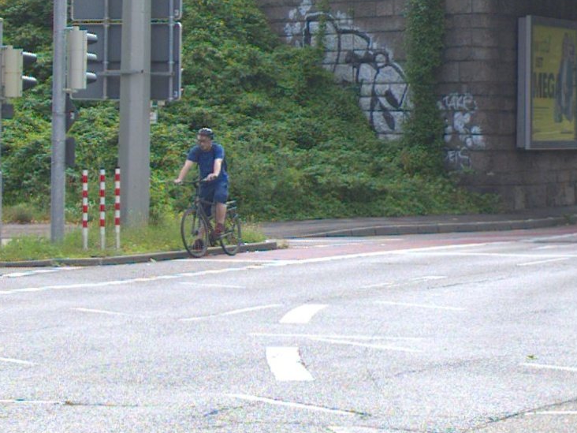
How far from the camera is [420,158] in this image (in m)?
57.5

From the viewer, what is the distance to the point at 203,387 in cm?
2116

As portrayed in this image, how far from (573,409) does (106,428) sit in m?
3.47

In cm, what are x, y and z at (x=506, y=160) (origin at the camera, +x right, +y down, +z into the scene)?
(457, -116, 5671)

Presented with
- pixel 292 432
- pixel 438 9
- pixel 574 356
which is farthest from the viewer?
pixel 438 9

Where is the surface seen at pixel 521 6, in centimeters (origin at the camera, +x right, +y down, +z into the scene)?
(535, -478, 6202)

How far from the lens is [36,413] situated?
1917 cm

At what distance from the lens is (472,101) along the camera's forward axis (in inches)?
2256

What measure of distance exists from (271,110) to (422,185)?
440 cm

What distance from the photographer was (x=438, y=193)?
57032 mm

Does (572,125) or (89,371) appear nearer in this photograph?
(89,371)

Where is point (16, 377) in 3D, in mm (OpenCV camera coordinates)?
(-2266, 1331, 22515)

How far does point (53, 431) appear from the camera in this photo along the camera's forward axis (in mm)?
17624

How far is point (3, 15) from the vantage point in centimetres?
6353

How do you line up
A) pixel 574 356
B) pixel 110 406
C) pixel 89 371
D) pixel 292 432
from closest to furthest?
pixel 292 432 → pixel 110 406 → pixel 89 371 → pixel 574 356

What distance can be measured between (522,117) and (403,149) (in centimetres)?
298

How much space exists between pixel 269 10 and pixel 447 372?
40.6 meters

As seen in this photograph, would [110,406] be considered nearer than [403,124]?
Yes

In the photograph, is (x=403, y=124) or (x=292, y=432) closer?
(x=292, y=432)

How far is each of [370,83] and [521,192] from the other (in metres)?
4.73

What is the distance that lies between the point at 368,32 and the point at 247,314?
2780cm

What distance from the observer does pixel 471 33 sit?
5714 cm

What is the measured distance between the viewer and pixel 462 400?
20.0m
